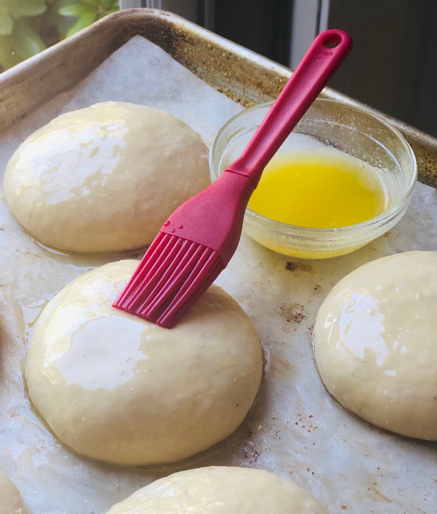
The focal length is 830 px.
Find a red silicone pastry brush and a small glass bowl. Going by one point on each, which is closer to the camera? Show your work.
Red silicone pastry brush: at (223, 202), depth ≈ 40.6 cm
Small glass bowl: at (342, 138), depth ≈ 50.3 cm
Comparison: 40.6 < 50.3
Closer: red silicone pastry brush
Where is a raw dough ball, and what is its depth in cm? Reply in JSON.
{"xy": [140, 373], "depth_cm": 38.1}
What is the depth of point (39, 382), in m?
0.40
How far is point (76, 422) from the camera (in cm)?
38.3
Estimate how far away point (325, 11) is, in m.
0.55
